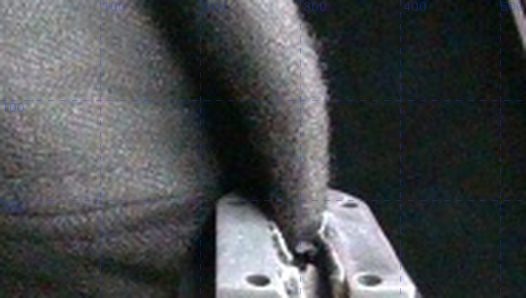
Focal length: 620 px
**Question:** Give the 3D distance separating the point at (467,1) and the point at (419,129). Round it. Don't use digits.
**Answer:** twenty-three centimetres

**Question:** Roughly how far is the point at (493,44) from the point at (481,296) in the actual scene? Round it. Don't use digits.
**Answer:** forty-five centimetres

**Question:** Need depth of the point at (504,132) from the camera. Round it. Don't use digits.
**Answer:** one hundred nine centimetres

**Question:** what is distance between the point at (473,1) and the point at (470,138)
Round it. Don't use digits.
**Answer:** twenty-three centimetres

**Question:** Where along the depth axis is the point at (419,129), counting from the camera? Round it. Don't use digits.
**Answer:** one hundred fourteen centimetres

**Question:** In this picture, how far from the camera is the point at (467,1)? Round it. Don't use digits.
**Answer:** one hundred eight centimetres

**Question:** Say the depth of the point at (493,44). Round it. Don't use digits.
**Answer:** one hundred eight centimetres

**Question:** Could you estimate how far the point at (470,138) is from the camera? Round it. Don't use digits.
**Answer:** one hundred eleven centimetres

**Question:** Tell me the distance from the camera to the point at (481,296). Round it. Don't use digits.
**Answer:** one hundred fourteen centimetres

